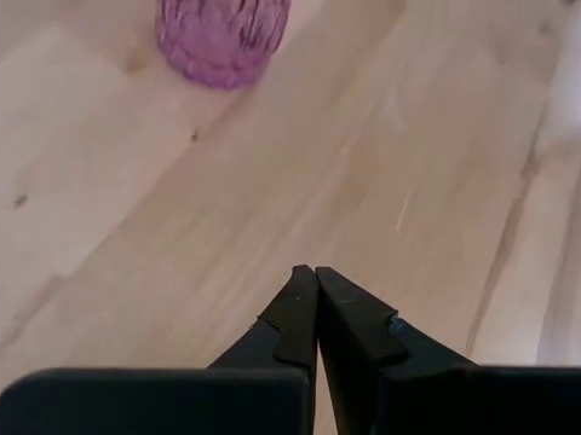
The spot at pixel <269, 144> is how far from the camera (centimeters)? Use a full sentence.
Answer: Measured from the camera, the spot at pixel <269, 144> is 21.6 cm away.
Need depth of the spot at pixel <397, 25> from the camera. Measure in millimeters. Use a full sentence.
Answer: The depth of the spot at pixel <397, 25> is 291 mm.
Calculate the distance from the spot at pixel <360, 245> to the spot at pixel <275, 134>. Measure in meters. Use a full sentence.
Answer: The distance from the spot at pixel <360, 245> to the spot at pixel <275, 134> is 0.077 m.
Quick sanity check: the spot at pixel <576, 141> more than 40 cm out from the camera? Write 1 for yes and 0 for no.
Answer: 0
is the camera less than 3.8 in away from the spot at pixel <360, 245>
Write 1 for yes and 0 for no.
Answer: 0
